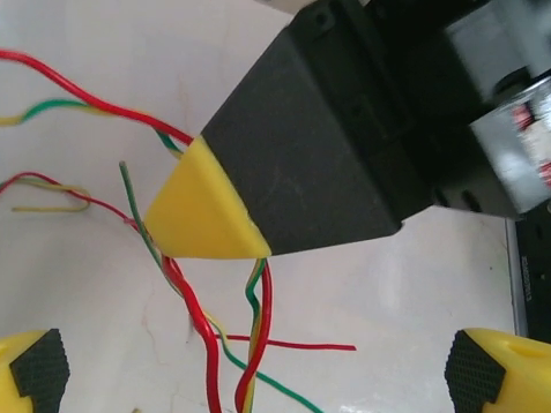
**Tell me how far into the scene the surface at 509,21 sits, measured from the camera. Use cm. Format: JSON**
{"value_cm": 9.0}

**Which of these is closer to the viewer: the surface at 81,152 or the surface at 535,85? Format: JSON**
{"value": "surface at 535,85"}

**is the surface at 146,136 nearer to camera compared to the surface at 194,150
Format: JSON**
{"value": false}

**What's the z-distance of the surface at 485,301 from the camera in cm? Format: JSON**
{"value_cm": 37.6}

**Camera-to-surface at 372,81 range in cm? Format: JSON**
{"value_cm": 11.6}

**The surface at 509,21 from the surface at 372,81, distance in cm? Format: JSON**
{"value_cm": 3.4}

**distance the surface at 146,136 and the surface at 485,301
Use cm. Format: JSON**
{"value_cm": 30.7}

